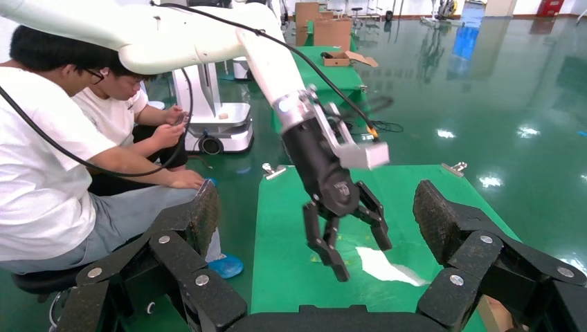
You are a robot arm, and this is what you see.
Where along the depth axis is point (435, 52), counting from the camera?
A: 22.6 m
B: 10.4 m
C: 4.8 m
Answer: C
